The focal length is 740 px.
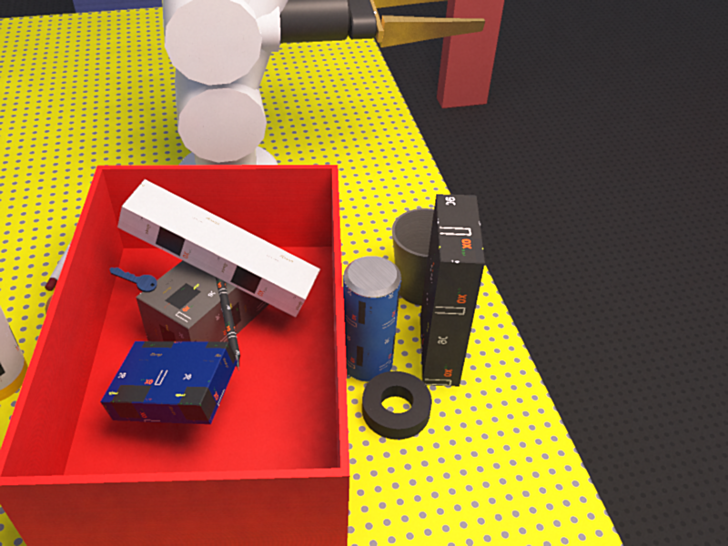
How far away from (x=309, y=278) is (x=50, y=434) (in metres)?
0.275

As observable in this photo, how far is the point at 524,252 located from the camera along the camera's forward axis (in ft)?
5.958

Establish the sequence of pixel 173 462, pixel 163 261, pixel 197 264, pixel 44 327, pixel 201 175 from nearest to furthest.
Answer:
pixel 44 327 → pixel 173 462 → pixel 197 264 → pixel 201 175 → pixel 163 261

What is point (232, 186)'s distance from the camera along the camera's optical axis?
2.689ft

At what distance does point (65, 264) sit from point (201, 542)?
0.931ft

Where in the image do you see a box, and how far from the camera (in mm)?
(217, 247), 726 mm

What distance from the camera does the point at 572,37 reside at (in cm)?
261.2

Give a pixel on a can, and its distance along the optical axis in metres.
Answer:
(370, 316), 0.679 metres

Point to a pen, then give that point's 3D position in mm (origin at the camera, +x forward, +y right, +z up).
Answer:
(228,318), at (717, -131, -45)

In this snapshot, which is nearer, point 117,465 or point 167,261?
point 117,465

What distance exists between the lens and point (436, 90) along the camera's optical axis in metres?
2.334

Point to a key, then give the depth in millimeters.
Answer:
[141,281], 737 millimeters

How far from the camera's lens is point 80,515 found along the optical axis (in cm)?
56.8

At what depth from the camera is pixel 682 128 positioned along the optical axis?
2.225m

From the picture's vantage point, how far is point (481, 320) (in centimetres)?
81.9

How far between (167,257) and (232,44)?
259 millimetres

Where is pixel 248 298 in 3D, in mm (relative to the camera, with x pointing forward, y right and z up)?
(778, -121, -27)

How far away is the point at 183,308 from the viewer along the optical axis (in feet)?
2.373

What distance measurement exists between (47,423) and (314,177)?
1.206ft

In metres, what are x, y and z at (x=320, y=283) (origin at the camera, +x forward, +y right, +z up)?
(0.847, -0.049, -0.012)

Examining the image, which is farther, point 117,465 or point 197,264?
point 197,264
